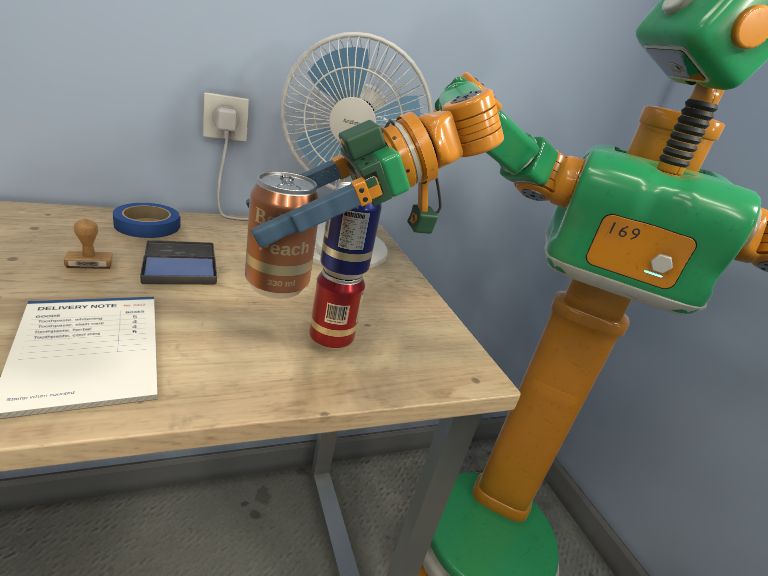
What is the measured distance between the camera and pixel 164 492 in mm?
1335

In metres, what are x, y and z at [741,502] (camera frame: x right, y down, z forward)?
(0.831, 0.499, 1.084)

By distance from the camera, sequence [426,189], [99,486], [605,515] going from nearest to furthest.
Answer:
[426,189]
[99,486]
[605,515]

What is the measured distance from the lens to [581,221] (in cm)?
74.3

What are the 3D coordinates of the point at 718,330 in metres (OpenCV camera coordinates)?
(0.812, 0.103, 1.133)

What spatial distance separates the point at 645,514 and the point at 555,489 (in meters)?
0.339

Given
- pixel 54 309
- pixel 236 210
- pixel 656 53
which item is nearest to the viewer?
pixel 54 309

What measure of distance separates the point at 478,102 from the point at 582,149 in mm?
963

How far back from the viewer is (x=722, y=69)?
23.59 inches

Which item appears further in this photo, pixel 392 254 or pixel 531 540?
pixel 531 540

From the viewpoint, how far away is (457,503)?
126.0 cm

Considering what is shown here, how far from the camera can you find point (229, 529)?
1.279m

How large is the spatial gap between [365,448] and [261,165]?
1.005m

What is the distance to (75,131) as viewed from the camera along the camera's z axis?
857mm

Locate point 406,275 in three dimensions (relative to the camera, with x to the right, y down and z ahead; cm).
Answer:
(4.5, -2.5, 92.4)

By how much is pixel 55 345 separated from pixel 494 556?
1.068m

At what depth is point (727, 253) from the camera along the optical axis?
0.674m

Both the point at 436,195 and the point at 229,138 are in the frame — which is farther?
the point at 436,195

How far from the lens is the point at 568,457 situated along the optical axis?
1.577 meters

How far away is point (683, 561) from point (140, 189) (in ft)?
5.200

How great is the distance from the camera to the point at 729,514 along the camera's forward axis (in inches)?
43.63

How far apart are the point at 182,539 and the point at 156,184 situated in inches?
36.26
